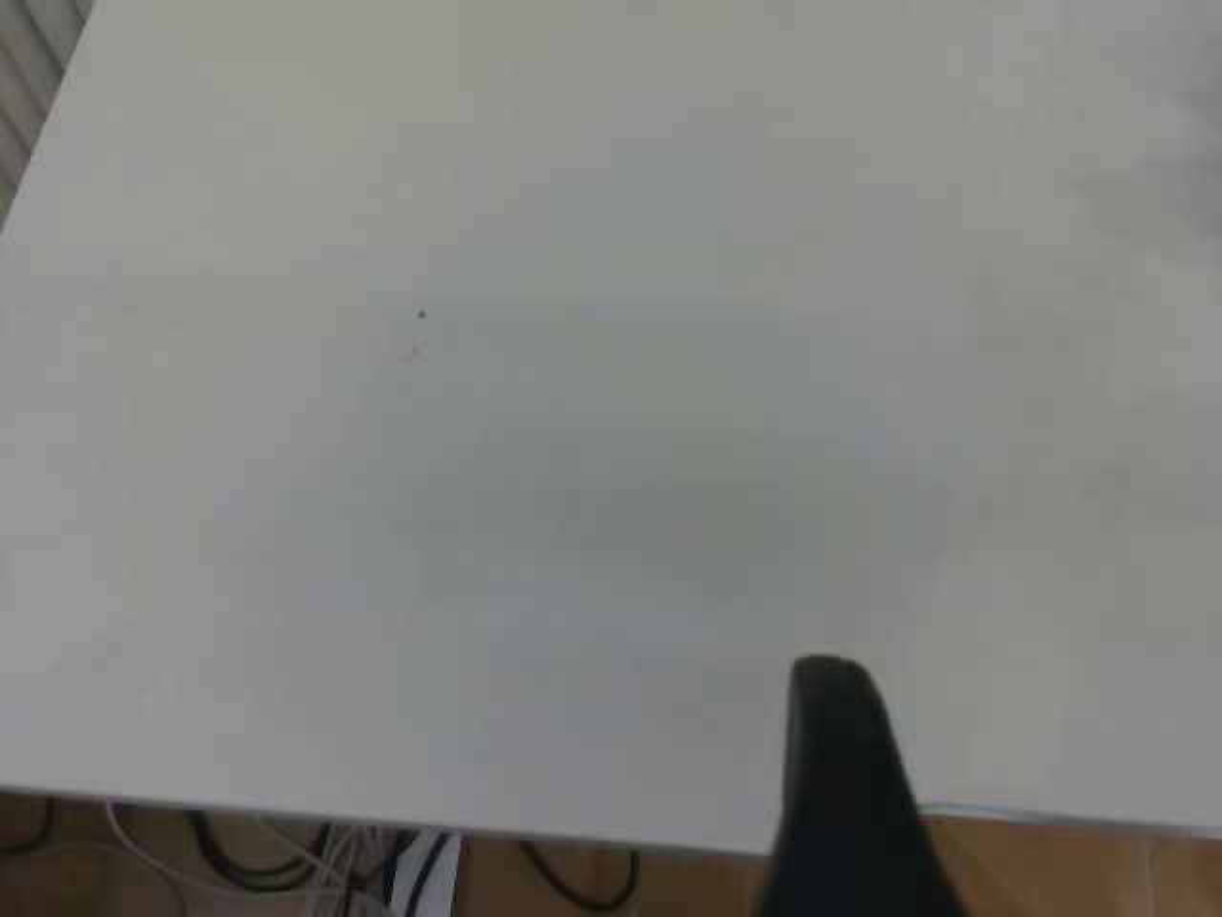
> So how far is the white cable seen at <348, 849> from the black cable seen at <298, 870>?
6.6 centimeters
